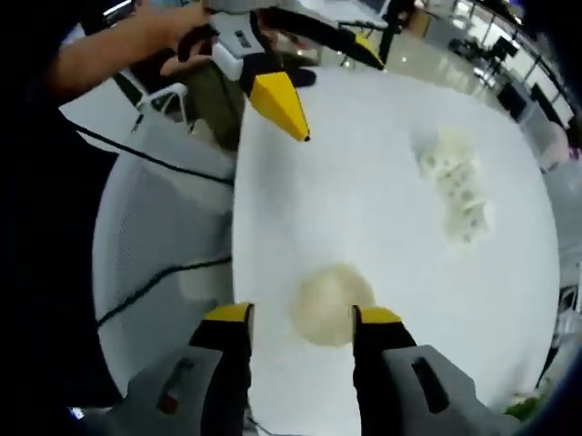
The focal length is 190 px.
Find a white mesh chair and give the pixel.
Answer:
[155, 236]

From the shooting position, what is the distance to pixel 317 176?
0.914 feet

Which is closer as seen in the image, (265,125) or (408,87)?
(265,125)

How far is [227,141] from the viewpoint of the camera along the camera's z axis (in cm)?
114.0

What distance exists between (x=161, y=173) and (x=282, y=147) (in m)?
0.189

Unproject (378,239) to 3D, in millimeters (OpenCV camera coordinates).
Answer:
(108, 25, 250)

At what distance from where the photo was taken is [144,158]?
0.165 m

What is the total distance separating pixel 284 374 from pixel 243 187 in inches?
10.97

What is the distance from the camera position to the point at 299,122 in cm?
10.2

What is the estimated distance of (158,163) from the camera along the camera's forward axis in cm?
18.4

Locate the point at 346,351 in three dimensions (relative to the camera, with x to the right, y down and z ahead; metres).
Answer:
(0.061, 0.175, 0.208)

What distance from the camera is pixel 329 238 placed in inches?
9.96

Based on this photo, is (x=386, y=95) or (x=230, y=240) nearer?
(x=230, y=240)

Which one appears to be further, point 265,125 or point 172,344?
point 265,125

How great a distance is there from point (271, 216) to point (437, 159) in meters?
0.263

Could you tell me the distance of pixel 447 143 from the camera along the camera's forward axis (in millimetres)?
207

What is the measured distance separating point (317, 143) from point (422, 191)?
0.621ft

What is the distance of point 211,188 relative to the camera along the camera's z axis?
265 mm
